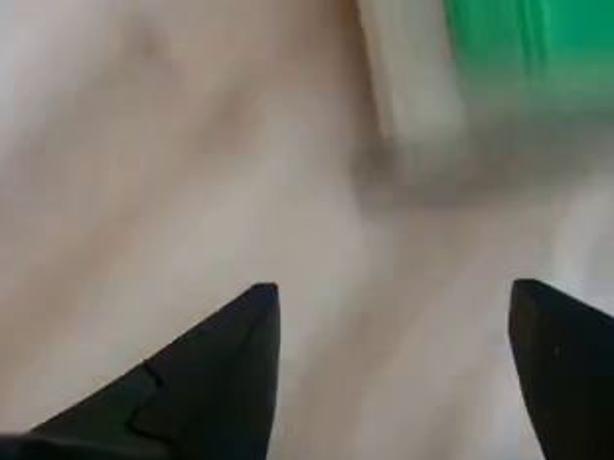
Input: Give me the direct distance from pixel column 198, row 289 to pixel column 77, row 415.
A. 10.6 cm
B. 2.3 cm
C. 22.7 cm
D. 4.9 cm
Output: C
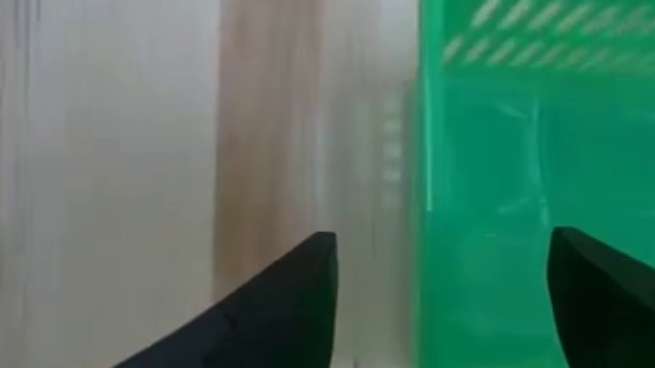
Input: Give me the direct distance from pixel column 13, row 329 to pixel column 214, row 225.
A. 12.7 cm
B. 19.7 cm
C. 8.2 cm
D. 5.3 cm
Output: D
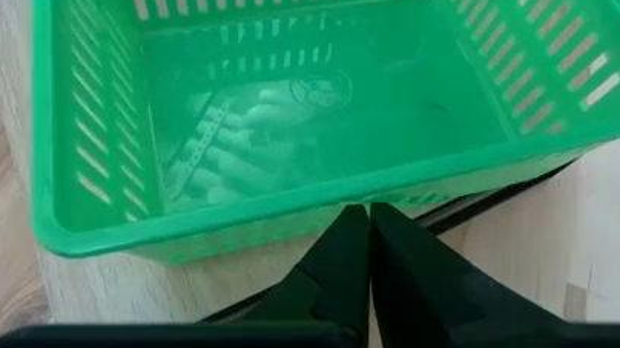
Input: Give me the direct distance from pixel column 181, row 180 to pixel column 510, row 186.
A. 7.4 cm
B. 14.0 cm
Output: B
